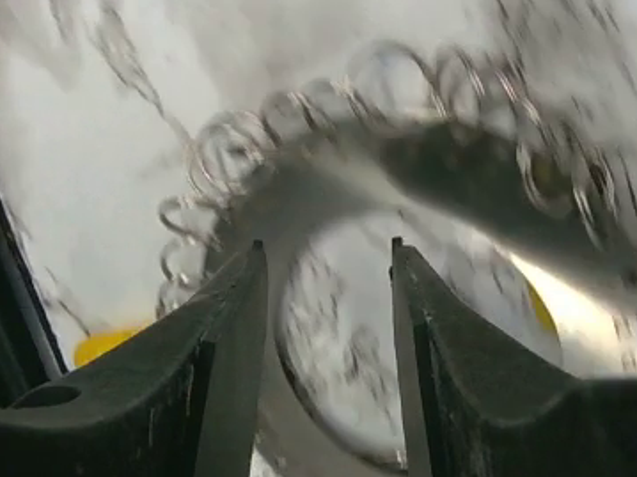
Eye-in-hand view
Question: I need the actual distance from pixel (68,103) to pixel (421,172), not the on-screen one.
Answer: approximately 0.122 metres

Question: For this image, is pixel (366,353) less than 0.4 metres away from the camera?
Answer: yep

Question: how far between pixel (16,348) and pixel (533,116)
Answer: approximately 0.218 metres

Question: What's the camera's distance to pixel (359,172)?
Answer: approximately 0.192 metres

